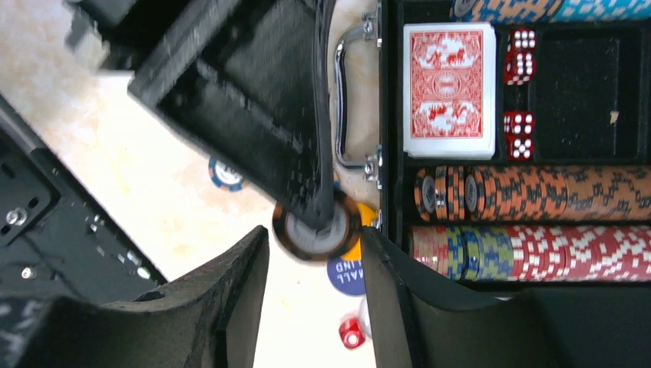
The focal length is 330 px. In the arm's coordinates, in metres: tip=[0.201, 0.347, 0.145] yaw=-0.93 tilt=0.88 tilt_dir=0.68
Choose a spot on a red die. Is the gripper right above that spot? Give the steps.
Red die: pixel (351, 333)
Where the gripper would land: (316, 231)
Gap right in the picture ≈ 0.021 m
Gap up in the picture ≈ -0.098 m
Picture right, in the arm's axes = (cos(yaw), sin(yaw)) = (cos(-0.93), sin(-0.93)) = (0.598, -0.802)
Picture up, in the arm's axes = (-sin(yaw), cos(yaw)) = (0.802, 0.598)
Move = gap right × picture right + gap up × picture up = 0.021 × (0.598, -0.802) + (-0.098) × (0.802, 0.598) = (-0.066, -0.075) m
Goal = tip + move = (0.201, 0.347) + (-0.066, -0.075) = (0.135, 0.272) m
Length of the move = √((-0.066)² + (-0.075)²) = 0.100 m
Lined up (within 0.02 m)? 0.100 ≥ 0.02, so no
